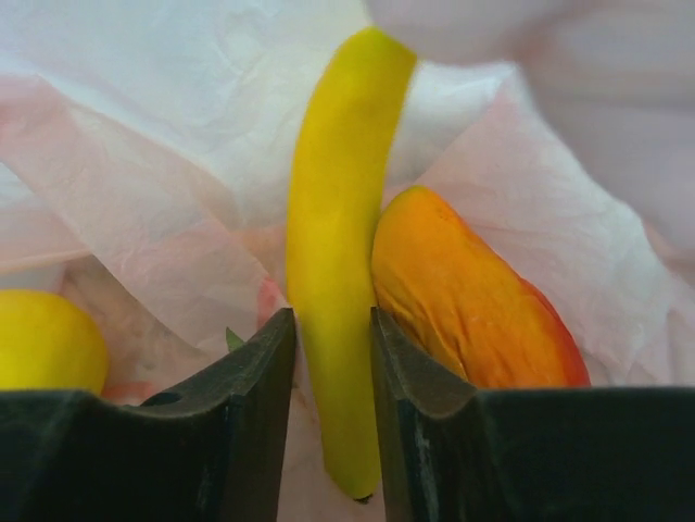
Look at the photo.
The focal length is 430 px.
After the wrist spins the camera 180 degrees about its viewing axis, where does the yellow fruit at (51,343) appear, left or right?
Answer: right
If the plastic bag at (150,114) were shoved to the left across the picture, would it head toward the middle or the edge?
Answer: the edge
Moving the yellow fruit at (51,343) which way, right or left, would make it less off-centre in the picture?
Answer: right
